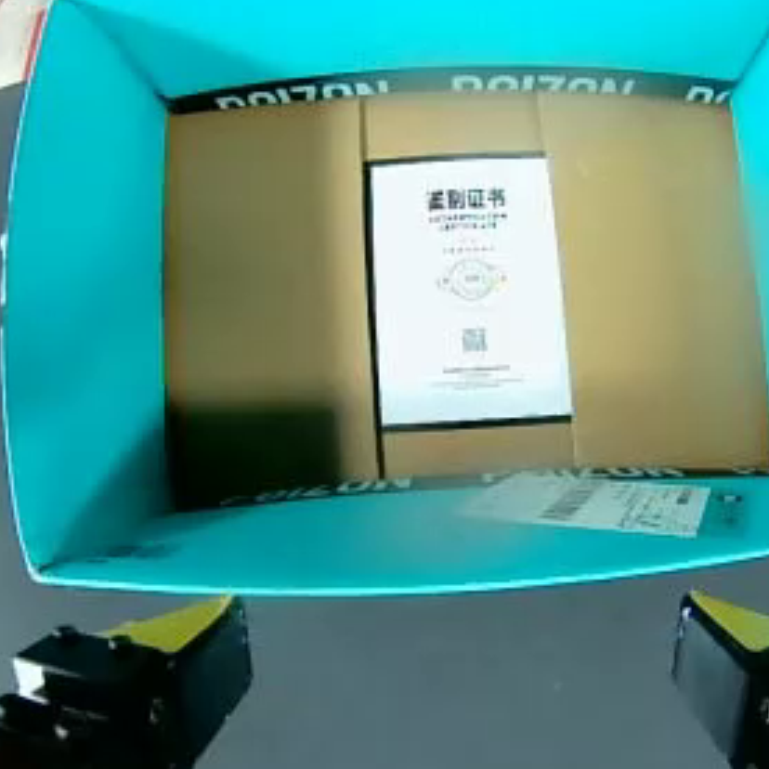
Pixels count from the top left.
If you measured the white card at pixel [466, 291] with a tape, what would you get along its longest side, in m? Round it. Number only.
0.17

Figure out whether the white card at pixel [466, 291] or the teal shoebox at pixel [101, 296] is nearer the camera.
teal shoebox

How far should the jaws open to grab the white card at pixel [466, 291], in m? Round it. Number only.
0.12

Tell me how far it is between the teal shoebox at pixel [101, 296] and the white card at pixel [466, 291]. In m, please. Round it. Number only.
0.21

